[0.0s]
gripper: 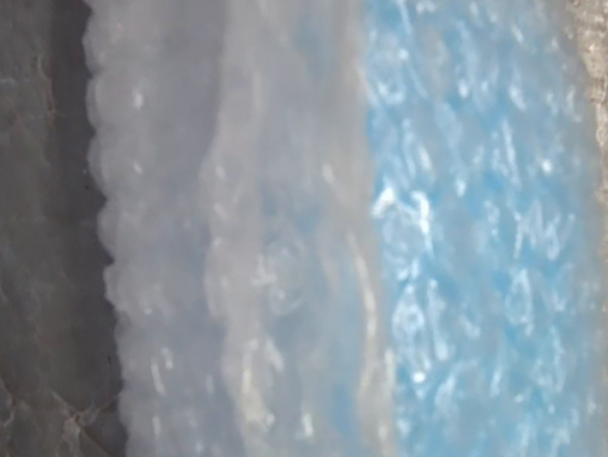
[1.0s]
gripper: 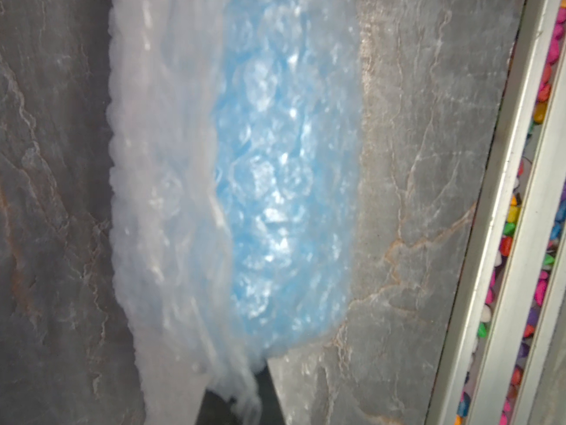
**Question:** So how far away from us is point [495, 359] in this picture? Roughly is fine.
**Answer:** 215 mm or so.

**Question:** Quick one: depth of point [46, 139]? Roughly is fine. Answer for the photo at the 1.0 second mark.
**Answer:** The depth is 128 mm.

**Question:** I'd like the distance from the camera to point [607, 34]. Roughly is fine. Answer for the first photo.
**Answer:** It's about 149 mm away.

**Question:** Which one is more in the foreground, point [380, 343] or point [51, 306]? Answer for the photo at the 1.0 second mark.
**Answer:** The closer one is point [51, 306].

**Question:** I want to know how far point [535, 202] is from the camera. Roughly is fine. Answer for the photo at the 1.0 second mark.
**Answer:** I'd say 199 mm.

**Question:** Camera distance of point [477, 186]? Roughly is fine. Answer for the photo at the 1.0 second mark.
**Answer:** That's 184 mm.

